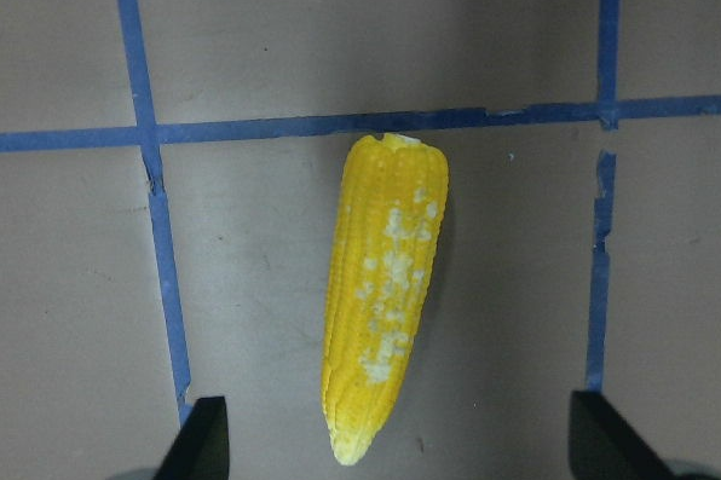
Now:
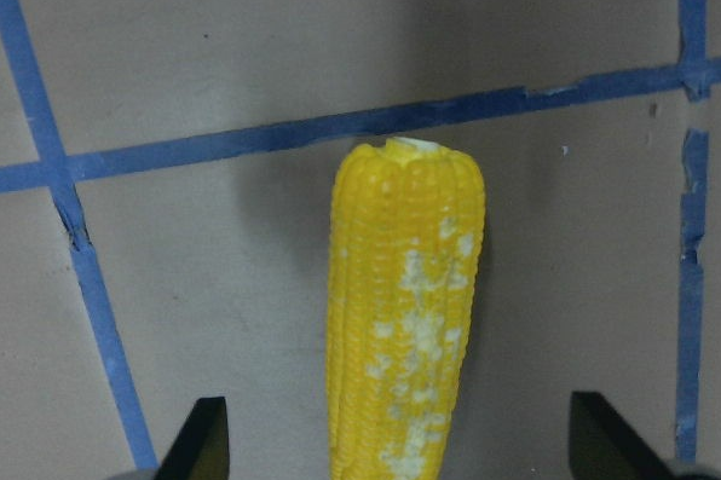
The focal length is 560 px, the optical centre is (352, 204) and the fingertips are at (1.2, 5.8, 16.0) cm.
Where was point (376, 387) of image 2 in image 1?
[361, 306]
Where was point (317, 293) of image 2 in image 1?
[324, 245]
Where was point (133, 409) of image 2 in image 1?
[177, 322]
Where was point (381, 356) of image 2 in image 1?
[367, 283]
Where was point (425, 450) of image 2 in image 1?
[391, 360]
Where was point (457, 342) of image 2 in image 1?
[421, 281]
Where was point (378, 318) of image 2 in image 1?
[367, 255]
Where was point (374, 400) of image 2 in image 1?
[359, 316]
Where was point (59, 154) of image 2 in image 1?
[151, 122]
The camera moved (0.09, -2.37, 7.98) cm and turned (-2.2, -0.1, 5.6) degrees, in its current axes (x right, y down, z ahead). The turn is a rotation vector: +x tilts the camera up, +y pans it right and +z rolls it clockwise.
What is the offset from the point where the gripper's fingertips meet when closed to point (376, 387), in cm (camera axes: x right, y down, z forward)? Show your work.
In image 1: (361, 306)
Lens distortion: small
With the camera's turn undone = (361, 306) rotated by (2.2, 0.1, -5.6) degrees = (371, 283)
Shift in y = 283 - 387 = -104 px
Pixels from centre = 283 - 204 = 79 px
Depth = (focal length × move down - pixels from centre × move ahead) / shift = (560 × (-2.37) - 79 × 7.98) / (-104) = (-1327.2 - 630.42) / (-104) = -1957.62 / (-104) = 18.8 cm
Right of the camera = (x - centre x) × depth / focal length = (376 - 352) × 18.8 / 560 = 0.8 cm
Down from the camera = (y - centre y) × depth / focal length = (387 - 204) × 18.8 / 560 = 6.1 cm
From the fingertips = (right, down, depth) - fingertips = (0.8, 6.1, 18.8) - (1.2, 5.8, 16.0) = (-0.4, 0.3, 2.8) cm
Would closing now pinch that exact spot? no
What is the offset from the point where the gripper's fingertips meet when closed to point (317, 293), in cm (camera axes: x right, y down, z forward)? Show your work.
In image 1: (324, 245)
Lens distortion: small
With the camera's turn undone = (324, 245) rotated by (2.2, 0.1, -5.6) degrees = (328, 226)
Shift in y = 226 - 293 = -67 px
Pixels from centre = 226 - 204 = 22 px
Depth = (focal length × move down - pixels from centre × move ahead) / shift = (560 × (-2.37) - 22 × 7.98) / (-67) = (-1327.2 - 175.56) / (-67) = -1502.76 / (-67) = 22.4 cm
Right of the camera = (x - centre x) × depth / focal length = (317 - 352) × 22.4 / 560 = -1.4 cm
Down from the camera = (y - centre y) × depth / focal length = (293 - 204) × 22.4 / 560 = 3.6 cm
From the fingertips = (right, down, depth) - fingertips = (-1.4, 3.6, 22.4) - (1.2, 5.8, 16.0) = (-2.6, -2.2, 6.4) cm
Would closing now pinch that exact spot? no
